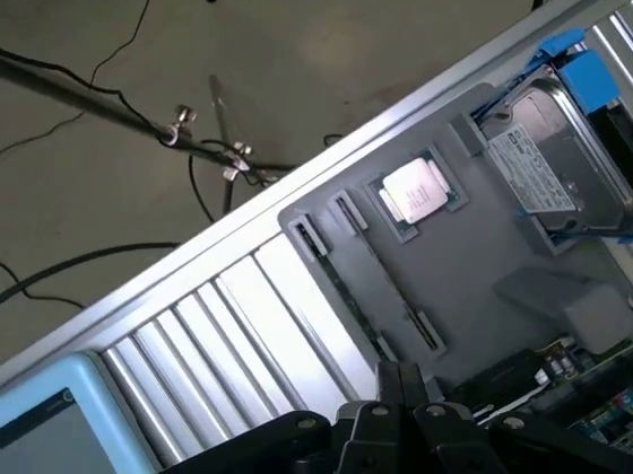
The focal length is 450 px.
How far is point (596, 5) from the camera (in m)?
0.376
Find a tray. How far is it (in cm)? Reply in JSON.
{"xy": [475, 270], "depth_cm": 35.8}
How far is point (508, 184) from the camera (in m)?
0.340
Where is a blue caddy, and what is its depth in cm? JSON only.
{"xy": [565, 165], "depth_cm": 24.5}
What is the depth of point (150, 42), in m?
1.238
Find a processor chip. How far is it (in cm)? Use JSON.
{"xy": [414, 191], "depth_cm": 34.7}
